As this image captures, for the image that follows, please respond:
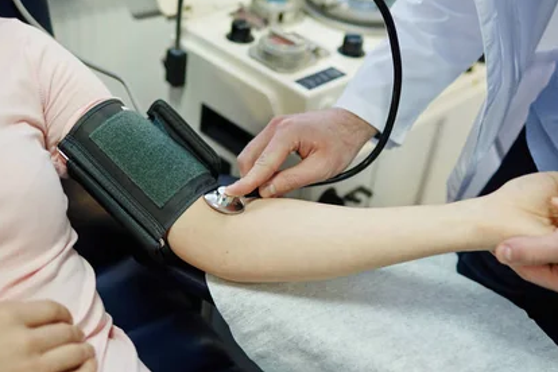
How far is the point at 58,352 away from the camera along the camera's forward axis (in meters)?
0.71

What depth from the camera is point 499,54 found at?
2.92ft

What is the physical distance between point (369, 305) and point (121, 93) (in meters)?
0.96

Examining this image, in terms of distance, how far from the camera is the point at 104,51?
1.50 m

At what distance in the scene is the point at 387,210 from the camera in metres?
0.82

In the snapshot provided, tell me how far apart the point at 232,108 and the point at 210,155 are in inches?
16.4

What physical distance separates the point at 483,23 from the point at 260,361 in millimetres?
503

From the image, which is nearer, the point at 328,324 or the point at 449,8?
the point at 328,324

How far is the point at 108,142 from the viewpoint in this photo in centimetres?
84

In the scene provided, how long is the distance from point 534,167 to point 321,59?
0.43 metres

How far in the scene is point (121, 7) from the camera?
1475 mm

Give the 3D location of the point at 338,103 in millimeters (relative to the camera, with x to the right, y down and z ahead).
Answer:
(89, -122, 1012)

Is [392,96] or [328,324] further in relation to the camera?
[392,96]

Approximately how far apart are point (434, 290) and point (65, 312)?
0.45 metres

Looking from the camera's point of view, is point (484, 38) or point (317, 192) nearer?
point (484, 38)

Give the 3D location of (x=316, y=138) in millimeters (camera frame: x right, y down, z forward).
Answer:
(51, -66, 942)

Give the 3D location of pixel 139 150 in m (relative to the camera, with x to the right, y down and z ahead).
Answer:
(-0.17, -0.04, 0.84)

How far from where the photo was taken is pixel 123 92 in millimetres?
1582

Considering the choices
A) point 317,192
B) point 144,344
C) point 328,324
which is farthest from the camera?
point 317,192

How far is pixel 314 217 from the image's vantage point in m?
0.83

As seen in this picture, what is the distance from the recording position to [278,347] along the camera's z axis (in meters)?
0.80

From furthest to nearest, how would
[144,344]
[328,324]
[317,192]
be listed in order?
[317,192] > [144,344] > [328,324]

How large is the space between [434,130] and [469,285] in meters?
0.60
